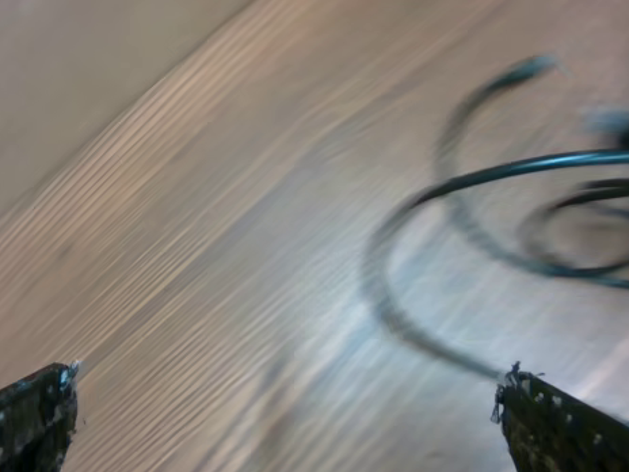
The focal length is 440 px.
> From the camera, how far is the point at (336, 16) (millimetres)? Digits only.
359
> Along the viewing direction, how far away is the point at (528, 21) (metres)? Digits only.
0.319
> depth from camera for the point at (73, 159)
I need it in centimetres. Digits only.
37.0
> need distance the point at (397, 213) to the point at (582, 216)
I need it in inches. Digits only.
4.2
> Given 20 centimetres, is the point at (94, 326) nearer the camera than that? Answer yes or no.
No
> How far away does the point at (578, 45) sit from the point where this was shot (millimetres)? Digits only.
305
